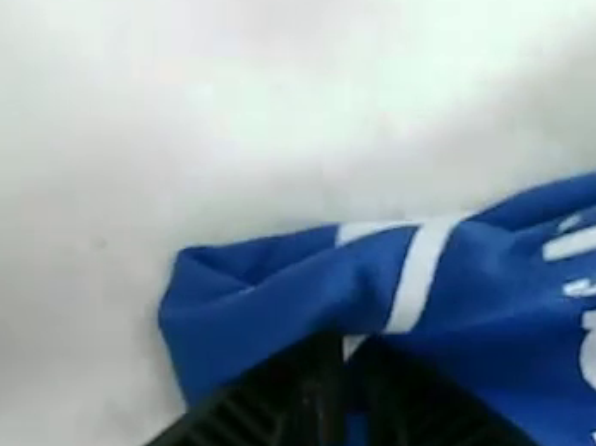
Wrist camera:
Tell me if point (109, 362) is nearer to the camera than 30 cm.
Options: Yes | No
Yes
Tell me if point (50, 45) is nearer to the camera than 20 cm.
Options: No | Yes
Yes
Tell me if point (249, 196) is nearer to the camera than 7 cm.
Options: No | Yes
No
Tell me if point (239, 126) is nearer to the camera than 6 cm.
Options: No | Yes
No
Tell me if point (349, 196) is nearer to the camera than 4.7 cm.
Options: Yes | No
No
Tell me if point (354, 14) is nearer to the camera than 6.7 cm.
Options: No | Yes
No
